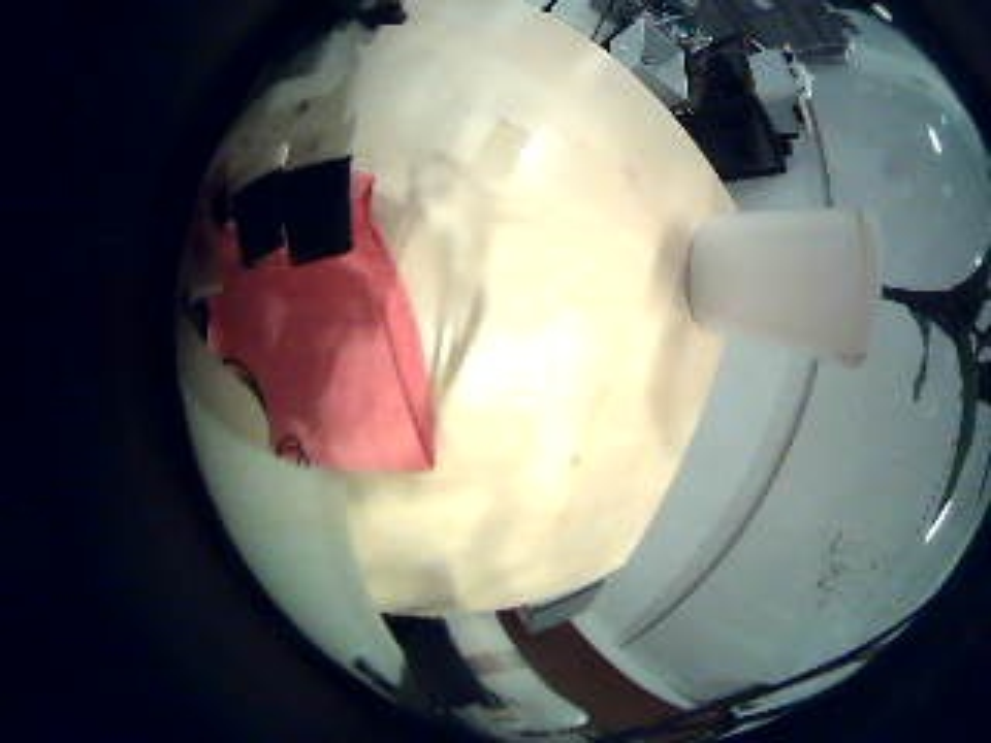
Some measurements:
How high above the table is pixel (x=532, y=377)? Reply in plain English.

Its height is 0.0 cm.

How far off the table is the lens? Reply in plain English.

The camera is at 16.2 cm.

